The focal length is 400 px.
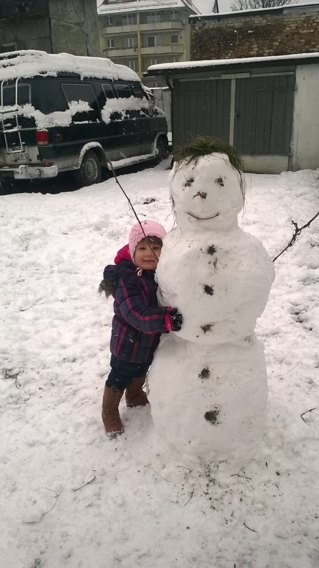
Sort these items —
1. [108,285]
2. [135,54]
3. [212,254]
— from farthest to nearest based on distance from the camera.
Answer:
[135,54] → [108,285] → [212,254]

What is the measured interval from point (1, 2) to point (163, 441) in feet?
55.8

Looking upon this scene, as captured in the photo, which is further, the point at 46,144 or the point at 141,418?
the point at 46,144

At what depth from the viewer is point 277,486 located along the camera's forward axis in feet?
7.34

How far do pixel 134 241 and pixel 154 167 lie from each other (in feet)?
29.2

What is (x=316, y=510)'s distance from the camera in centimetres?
211

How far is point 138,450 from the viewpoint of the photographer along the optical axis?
2500 mm

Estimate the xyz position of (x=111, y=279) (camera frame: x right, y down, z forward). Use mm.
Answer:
(-286, -28, 2350)

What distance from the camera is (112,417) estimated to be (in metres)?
2.65

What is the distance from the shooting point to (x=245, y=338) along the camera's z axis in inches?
89.7

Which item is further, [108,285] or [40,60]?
[40,60]

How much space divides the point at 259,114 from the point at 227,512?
372 inches

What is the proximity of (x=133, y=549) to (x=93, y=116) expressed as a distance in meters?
7.94

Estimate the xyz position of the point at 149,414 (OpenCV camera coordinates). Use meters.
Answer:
(-0.07, 0.92, 2.81)

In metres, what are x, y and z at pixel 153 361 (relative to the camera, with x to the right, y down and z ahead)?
(-0.03, 0.46, 2.38)

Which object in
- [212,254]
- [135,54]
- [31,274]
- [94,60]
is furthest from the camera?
[135,54]

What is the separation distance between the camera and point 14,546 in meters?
2.01

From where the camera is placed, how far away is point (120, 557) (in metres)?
1.94

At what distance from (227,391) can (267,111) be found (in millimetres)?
9066

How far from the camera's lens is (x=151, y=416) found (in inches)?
108

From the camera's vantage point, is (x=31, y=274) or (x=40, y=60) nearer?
(x=31, y=274)

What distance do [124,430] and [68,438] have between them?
1.24ft

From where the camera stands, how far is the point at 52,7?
534 inches
